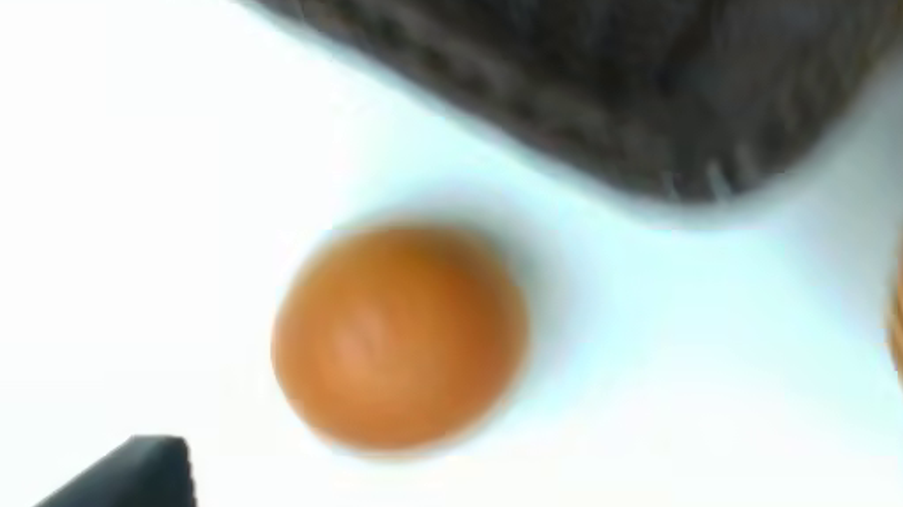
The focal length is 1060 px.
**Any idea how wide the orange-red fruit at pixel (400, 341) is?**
6.3 centimetres

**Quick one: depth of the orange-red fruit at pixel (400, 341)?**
25.9 centimetres

